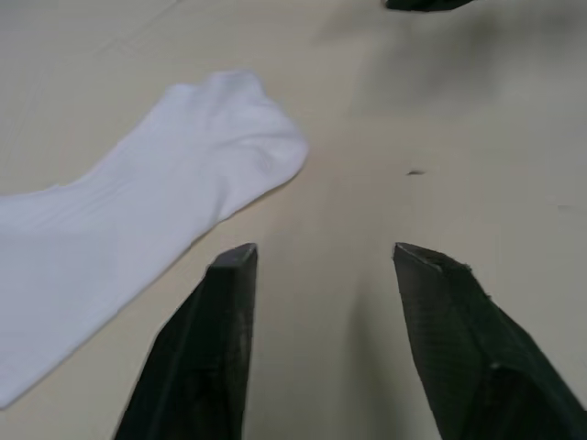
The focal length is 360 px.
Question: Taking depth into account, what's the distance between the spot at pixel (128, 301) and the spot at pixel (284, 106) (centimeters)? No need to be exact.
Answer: 14 centimeters

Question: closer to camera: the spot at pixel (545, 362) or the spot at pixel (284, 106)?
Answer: the spot at pixel (545, 362)

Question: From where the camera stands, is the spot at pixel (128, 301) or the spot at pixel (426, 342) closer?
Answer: the spot at pixel (426, 342)

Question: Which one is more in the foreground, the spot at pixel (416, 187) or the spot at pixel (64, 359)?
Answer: the spot at pixel (64, 359)

